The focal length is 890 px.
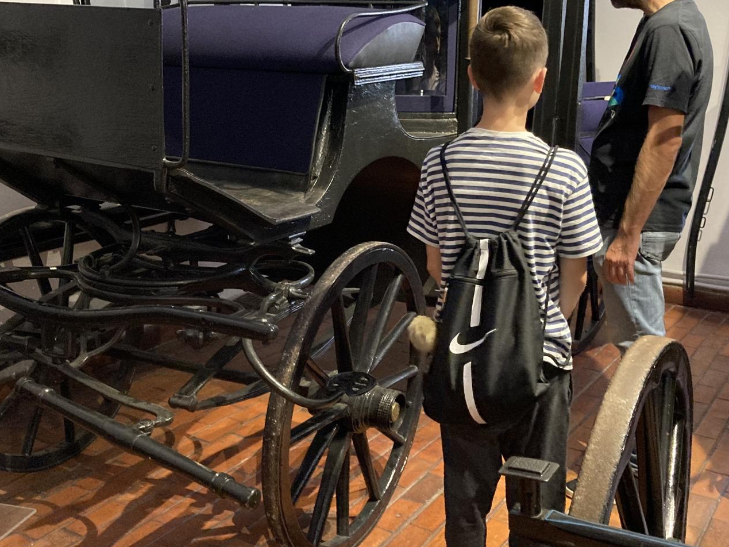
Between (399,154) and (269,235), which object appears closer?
(269,235)

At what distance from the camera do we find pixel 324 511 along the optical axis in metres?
2.50

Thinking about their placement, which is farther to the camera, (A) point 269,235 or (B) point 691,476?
(B) point 691,476

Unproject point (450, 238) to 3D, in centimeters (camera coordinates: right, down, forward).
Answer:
(19, -8, 196)

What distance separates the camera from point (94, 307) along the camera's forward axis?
394 cm

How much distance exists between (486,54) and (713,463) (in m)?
2.11

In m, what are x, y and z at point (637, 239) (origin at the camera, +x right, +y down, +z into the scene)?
(0.82, -0.10, 2.67)

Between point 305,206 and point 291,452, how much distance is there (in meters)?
1.14

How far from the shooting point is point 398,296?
3.17 meters

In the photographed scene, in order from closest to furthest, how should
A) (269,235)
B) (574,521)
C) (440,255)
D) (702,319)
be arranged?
(574,521), (440,255), (269,235), (702,319)

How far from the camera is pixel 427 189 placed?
199 cm

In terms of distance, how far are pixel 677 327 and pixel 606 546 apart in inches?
147

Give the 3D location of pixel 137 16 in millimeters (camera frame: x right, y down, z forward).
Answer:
(-552, -624, 2136)

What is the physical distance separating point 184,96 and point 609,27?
3695 millimetres

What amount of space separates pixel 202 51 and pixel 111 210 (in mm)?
1214

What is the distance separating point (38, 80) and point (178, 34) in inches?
24.9

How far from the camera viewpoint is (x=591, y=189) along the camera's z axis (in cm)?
282

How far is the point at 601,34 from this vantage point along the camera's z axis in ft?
17.0

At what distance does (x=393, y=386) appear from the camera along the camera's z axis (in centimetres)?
354

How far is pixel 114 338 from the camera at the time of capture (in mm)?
2857

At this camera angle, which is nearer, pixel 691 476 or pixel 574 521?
pixel 574 521

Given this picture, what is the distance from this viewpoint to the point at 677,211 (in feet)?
9.11

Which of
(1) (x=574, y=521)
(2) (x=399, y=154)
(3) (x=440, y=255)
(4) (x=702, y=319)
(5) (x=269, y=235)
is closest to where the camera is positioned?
(1) (x=574, y=521)
